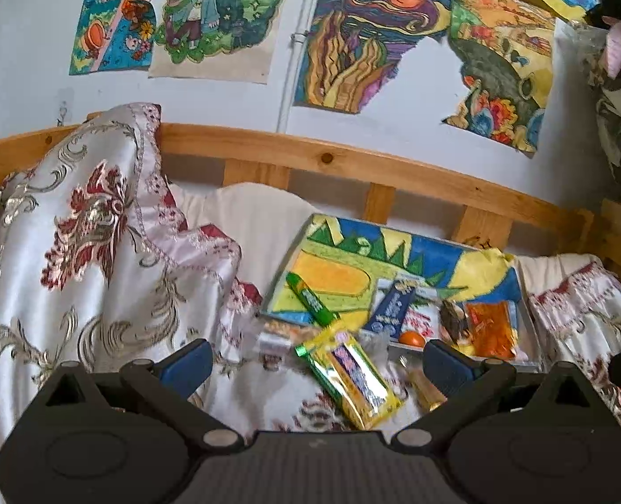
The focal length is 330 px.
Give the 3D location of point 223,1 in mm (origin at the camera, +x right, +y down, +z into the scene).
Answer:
(-173, -492, 490)

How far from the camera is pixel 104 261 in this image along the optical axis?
0.247 meters

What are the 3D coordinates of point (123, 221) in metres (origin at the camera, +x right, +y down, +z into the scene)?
(-0.224, -0.038, 0.350)

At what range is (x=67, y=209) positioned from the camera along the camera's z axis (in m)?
0.292

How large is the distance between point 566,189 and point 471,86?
1.106 feet

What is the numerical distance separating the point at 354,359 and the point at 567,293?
0.415 meters

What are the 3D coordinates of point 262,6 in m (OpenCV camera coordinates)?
(-0.094, -0.469, 0.496)

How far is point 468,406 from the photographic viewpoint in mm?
69

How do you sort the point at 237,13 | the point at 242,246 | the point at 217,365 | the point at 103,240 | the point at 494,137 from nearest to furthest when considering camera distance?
the point at 103,240 < the point at 217,365 < the point at 242,246 < the point at 237,13 < the point at 494,137

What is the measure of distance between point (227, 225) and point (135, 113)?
247 mm

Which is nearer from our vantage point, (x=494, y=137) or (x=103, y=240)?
(x=103, y=240)

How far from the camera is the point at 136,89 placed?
0.561m

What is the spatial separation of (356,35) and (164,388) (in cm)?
63.3

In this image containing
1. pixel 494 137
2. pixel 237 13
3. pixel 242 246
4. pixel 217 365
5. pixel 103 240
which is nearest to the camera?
pixel 103 240

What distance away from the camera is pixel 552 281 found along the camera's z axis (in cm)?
46.6

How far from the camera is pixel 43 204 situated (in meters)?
0.269

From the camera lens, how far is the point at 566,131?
54.1 cm

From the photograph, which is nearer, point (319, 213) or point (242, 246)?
point (242, 246)

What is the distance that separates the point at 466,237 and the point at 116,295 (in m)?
0.584

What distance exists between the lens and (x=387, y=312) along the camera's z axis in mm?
389

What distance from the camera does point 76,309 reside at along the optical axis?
0.199 meters

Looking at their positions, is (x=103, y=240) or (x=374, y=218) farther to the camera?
(x=374, y=218)

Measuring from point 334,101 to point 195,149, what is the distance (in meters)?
0.270
